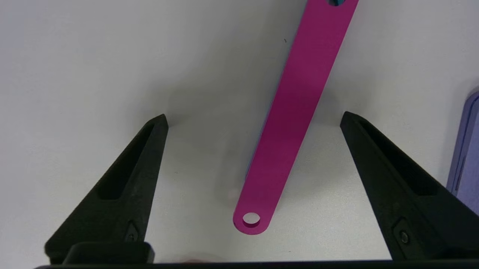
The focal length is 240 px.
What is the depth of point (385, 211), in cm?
8.7
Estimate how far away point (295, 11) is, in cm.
11.3
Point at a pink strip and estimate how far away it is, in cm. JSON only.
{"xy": [326, 19], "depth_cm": 10.7}
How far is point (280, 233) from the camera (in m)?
0.144
